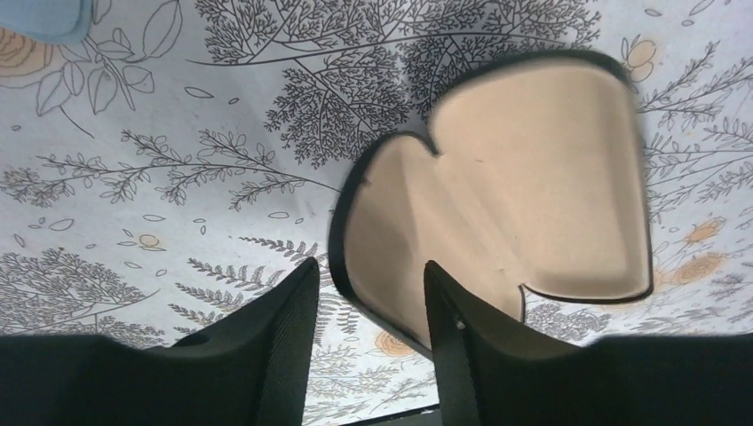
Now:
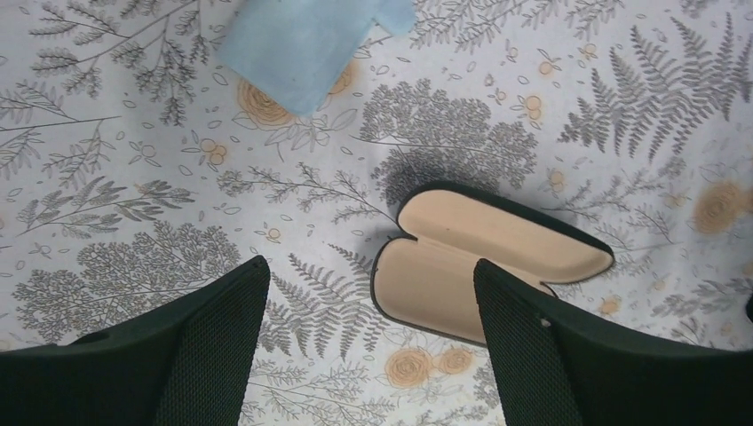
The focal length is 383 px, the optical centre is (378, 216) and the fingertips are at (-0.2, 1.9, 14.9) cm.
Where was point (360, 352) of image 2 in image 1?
[339, 336]
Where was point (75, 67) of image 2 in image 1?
out of view
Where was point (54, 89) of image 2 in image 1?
out of view
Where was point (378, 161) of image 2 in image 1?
[270, 99]
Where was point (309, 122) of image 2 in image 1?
[94, 51]
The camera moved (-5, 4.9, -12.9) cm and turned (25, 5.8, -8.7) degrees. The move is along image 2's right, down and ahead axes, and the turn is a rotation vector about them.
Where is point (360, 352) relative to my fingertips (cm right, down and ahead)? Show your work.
Same point in image 1: (339, 336)
Lens distortion: small
Without the rotation = (339, 336) rotated by (-25, -5.8, 8.7) degrees = (242, 556)
Shift in y = 556 − 352 = 204 px
Pixels from centre = 556 − 216 = 340 px
Depth = (focal length × move down − pixels from centre × move ahead) ÷ shift = (383 × 4.9 − 340 × (-12.9)) ÷ 204 = (1876.7 − (-4386)) ÷ 204 = 6262.7 ÷ 204 = 30.7 cm
Right of the camera = (x − centre x) × depth ÷ focal length = (360 − 378) × 30.7 ÷ 383 = -1.4 cm
Down from the camera = (y − centre y) × depth ÷ focal length = (352 − 216) × 30.7 ÷ 383 = 10.9 cm
From the fingertips = (right, down, depth) − fingertips = (-1.4, 10.9, 30.7) − (-0.2, 1.9, 14.9) = (-1.2, 9.0, 15.8) cm
Would the fingertips close on that exact spot? no
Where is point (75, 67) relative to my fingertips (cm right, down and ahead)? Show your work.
Same point in image 1: out of view, so can't triangulate
Depth ≈ 22.1 cm
Right of the camera ≈ -17.8 cm
Down from the camera ≈ -8.8 cm
From the fingertips = (right, down, depth) − fingertips = (-17.8, -8.8, 22.1) − (-0.2, 1.9, 14.9) = (-17.6, -10.7, 7.2) cm
Would the fingertips close on that exact spot? no
